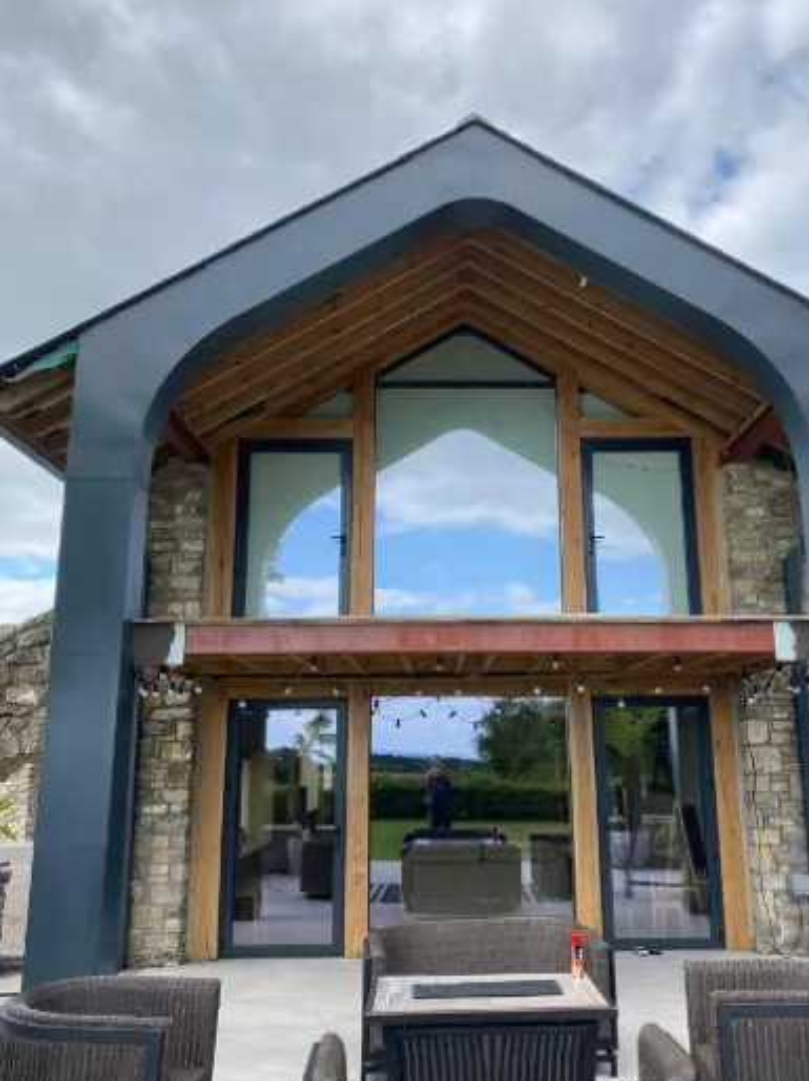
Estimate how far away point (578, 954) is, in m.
5.152
